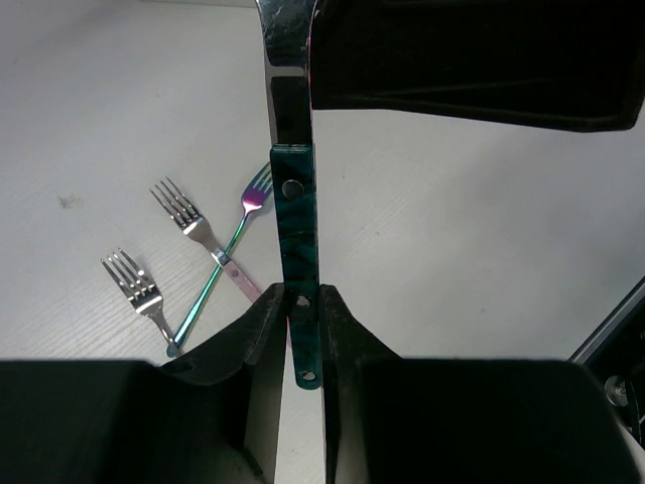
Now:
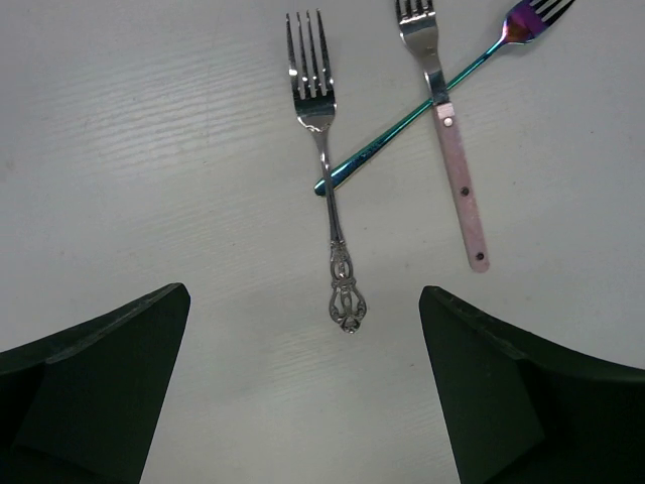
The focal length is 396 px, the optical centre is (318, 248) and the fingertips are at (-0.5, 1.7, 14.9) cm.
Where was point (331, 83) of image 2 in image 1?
[151, 281]
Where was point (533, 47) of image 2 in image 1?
[271, 206]
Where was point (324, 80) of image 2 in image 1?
[145, 282]
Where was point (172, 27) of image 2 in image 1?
[35, 293]
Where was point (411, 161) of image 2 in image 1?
[226, 306]
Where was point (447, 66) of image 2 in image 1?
[222, 238]
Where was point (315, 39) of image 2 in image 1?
[126, 263]
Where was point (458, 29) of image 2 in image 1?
[219, 214]
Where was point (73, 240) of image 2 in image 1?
out of view
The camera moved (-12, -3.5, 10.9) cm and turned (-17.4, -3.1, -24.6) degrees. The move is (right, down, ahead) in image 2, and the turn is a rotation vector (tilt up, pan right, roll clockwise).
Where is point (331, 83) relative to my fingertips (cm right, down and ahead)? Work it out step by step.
Match in image 1: (151, 281)
Lens distortion: small
Without the rotation = (151, 281) rotated by (17.4, 3.1, 24.6) degrees = (195, 92)
Disparity in x = 195 - 331 = -136 px
Pixels from centre = 195 - 318 = -123 px
Depth = (focal length * move right - pixels from centre * move ahead) / disparity = (396 * (-12) - (-123) * 10.9) / (-136) = (-4752 - (-1340.7)) / (-136) = -3411.3 / (-136) = 25.1 cm
Right of the camera = (x - centre x) * depth / focal length = (331 - 318) * 25.1 / 396 = 0.8 cm
Down from the camera = (y - centre y) * depth / focal length = (83 - 248) * 25.1 / 396 = -10.5 cm
From the fingertips = (right, down, depth) - fingertips = (0.8, -10.5, 25.1) - (-0.5, 1.7, 14.9) = (1.3, -12.2, 10.2) cm
Between the fingers? no
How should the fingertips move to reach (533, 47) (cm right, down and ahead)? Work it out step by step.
Match in image 1: (271, 206)
Lens distortion: small
Without the rotation = (271, 206) rotated by (17.4, 3.1, 24.6) degrees = (340, 67)
Disparity in x = 340 - 533 = -193 px
Pixels from centre = 340 - 318 = 22 px
Depth = (focal length * move right - pixels from centre * move ahead) / disparity = (396 * (-12) - 22 * 10.9) / (-193) = (-4752 - 239.8) / (-193) = -4991.8 / (-193) = 25.9 cm
Right of the camera ≈ 14.3 cm
Down from the camera ≈ -13.3 cm
From the fingertips = (right, down, depth) - fingertips = (14.3, -13.3, 25.9) - (-0.5, 1.7, 14.9) = (14.8, -15.0, 11.0) cm
Between the fingers? no
